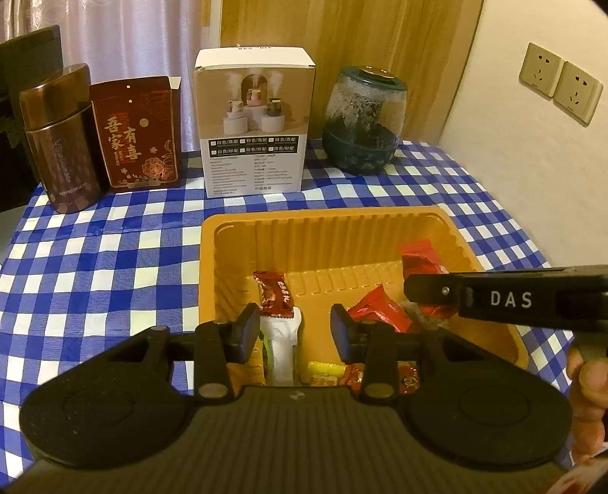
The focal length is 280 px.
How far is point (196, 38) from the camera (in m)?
0.895
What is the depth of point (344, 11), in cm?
33.5
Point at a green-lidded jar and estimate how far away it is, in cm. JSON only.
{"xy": [366, 107], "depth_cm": 35.8}
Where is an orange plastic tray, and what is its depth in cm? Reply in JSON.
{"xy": [332, 256], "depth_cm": 30.3}
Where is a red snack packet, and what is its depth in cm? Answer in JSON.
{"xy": [277, 302], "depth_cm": 25.8}
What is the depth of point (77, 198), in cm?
30.4
